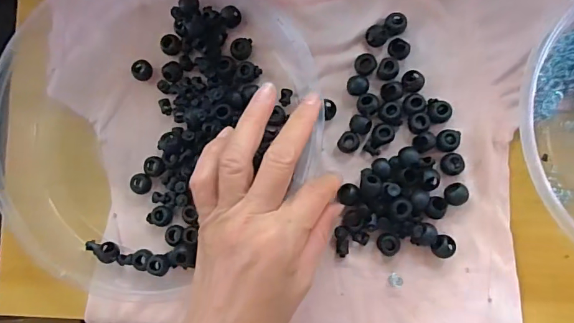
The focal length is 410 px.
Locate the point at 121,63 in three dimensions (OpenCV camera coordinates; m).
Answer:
(-0.133, -0.078, 0.322)

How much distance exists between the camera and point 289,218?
8.75 inches

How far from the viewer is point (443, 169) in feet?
0.946

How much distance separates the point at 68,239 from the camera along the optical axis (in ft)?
0.981

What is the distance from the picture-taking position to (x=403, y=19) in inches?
11.81

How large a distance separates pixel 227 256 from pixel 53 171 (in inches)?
7.27

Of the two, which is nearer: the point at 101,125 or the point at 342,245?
the point at 342,245

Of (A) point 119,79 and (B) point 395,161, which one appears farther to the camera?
(A) point 119,79

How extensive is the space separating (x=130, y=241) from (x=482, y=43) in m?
0.300

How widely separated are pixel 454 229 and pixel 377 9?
0.551 feet

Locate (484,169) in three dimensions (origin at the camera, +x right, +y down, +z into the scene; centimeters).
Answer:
(13.7, 0.6, 28.8)

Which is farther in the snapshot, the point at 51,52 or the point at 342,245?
the point at 51,52

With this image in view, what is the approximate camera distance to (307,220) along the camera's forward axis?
0.740ft

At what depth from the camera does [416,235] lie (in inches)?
10.74

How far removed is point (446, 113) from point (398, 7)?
86mm

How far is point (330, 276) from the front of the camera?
28.9cm

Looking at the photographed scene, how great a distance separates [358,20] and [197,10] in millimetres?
123

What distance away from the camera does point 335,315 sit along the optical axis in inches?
11.12

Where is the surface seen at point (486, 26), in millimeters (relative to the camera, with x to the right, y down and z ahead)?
(144, -97, 306)

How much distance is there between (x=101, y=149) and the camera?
31.7 centimetres

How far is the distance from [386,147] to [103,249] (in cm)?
22.2
